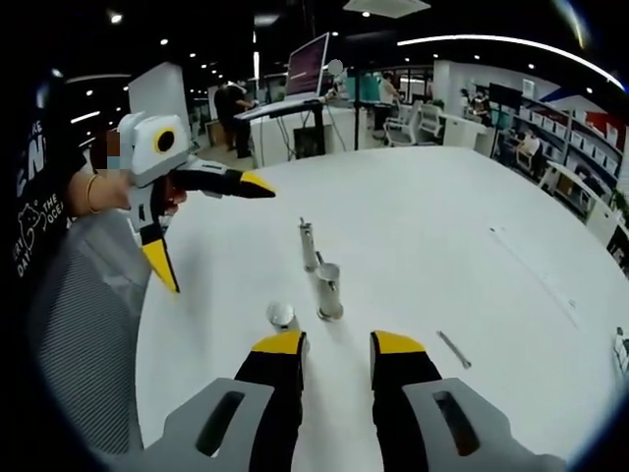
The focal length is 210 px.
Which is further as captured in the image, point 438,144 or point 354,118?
point 438,144

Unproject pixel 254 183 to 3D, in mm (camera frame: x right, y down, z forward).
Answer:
(-88, -68, 231)

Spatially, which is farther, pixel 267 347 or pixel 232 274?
pixel 232 274

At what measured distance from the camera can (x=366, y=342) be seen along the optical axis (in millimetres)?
179

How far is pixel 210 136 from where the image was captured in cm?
378.7

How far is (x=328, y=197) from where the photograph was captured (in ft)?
1.29

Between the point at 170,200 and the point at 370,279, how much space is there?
0.863 feet

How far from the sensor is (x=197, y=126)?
3.34m

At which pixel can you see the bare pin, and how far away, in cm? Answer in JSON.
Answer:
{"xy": [282, 315], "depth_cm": 13.6}

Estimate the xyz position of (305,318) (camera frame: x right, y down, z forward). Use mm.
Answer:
(-23, 80, 203)

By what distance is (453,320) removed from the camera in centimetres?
18.4

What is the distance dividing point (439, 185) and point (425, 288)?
1.048 ft

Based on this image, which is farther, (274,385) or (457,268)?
(457,268)

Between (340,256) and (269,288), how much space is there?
3.91 inches

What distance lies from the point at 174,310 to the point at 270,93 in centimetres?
495.4

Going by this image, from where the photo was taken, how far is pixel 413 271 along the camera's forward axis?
24.2cm

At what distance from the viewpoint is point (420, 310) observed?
200 mm

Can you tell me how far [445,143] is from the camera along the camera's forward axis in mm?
2770
